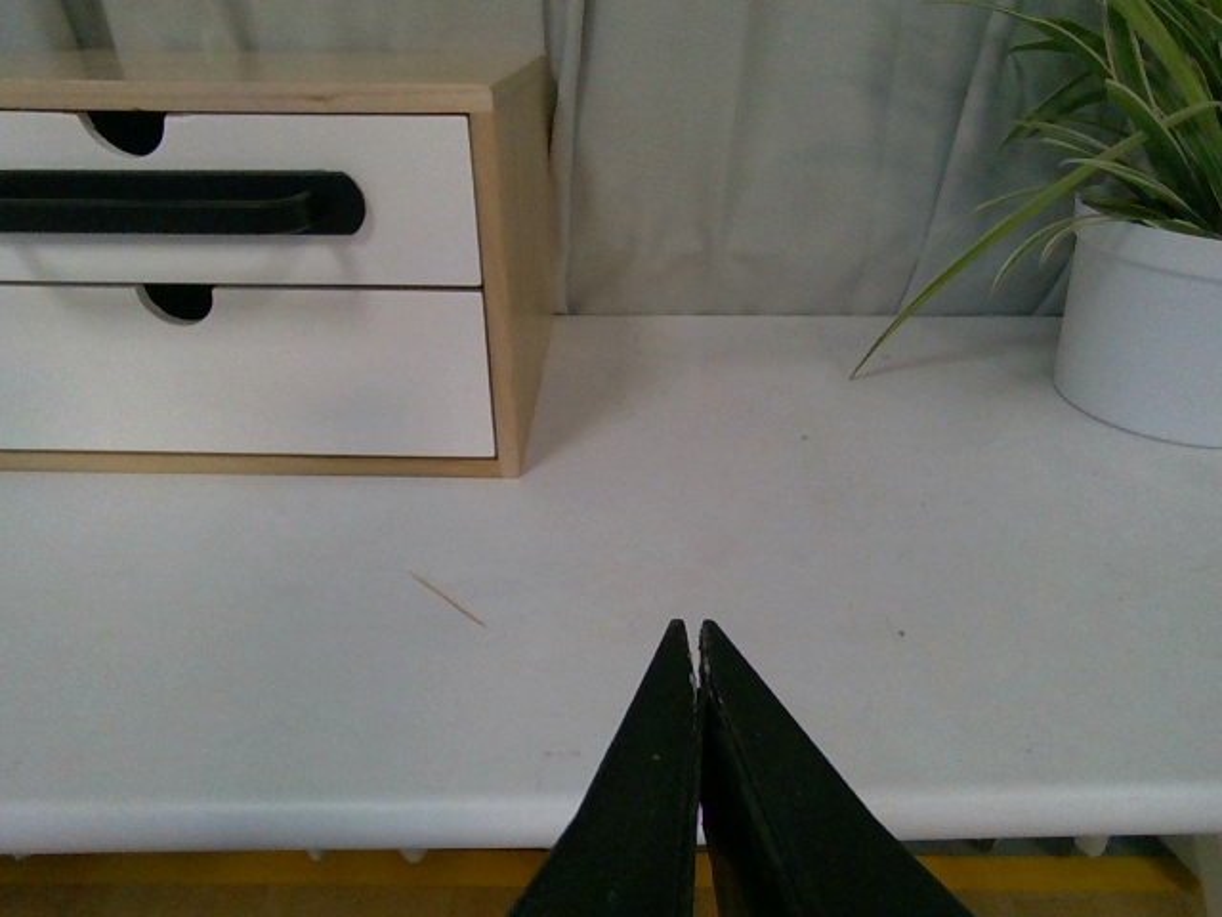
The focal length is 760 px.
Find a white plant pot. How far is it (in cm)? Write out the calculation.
Position in the image: (1138, 354)
Opposite edges: (1133, 431), (1167, 231)
Size in the image = √((1167 - 1133)² + (431 - 231)²) = 203 px
Real size ≈ 12.9 cm
Depth = focal length × real size / size in the image = 760 × 12.9 / 203 = 48.3 cm
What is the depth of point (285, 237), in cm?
36.6
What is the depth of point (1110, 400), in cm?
49.6
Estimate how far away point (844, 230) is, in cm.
62.3
